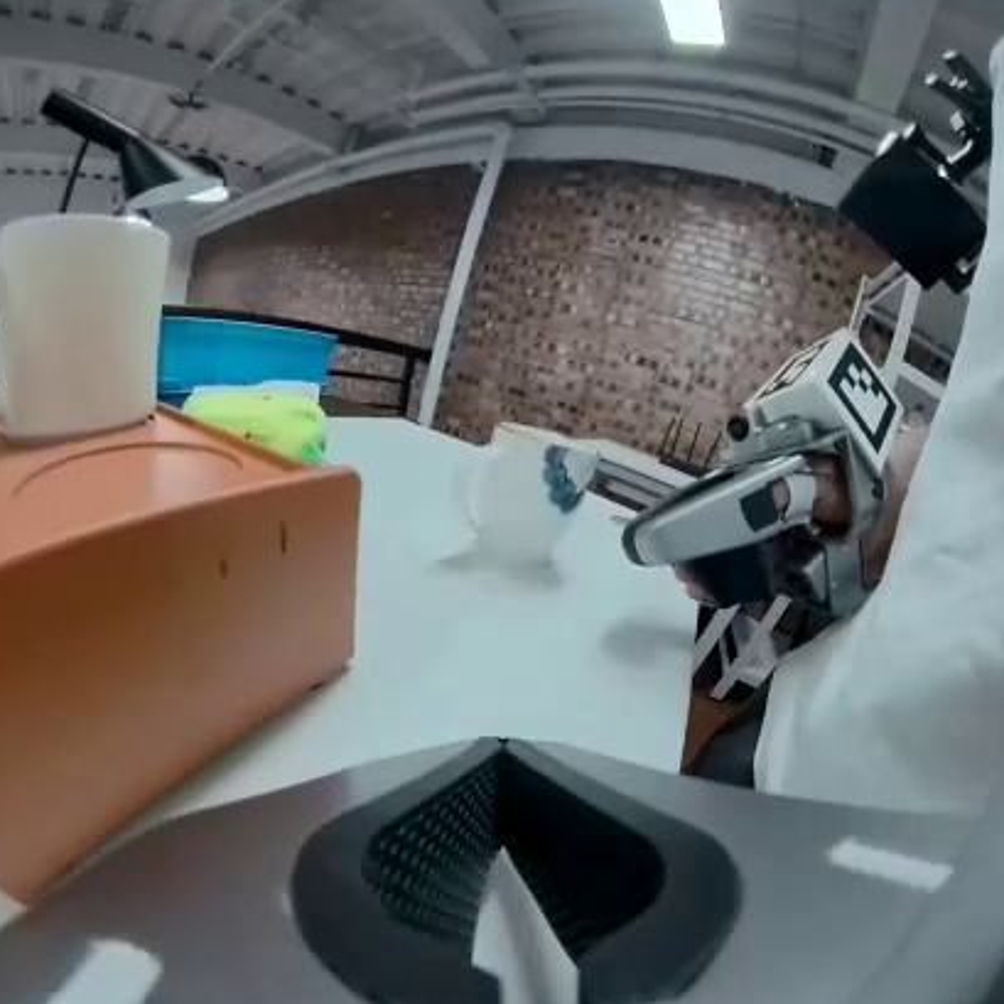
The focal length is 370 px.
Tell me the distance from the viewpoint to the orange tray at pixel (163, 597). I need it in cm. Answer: ~6.6 cm
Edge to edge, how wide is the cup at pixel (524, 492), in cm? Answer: ~7.6 cm
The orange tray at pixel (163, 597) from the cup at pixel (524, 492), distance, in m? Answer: ~0.204 m
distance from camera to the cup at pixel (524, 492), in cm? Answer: ~24.0 cm
